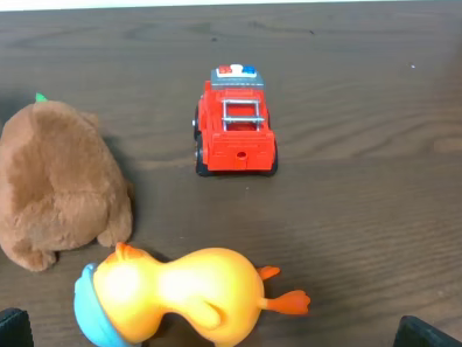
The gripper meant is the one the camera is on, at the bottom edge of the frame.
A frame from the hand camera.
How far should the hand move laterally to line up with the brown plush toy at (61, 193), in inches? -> Should be 3.3 in left.
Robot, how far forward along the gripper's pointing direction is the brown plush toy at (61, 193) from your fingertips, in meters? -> About 0.128 m along the axis.
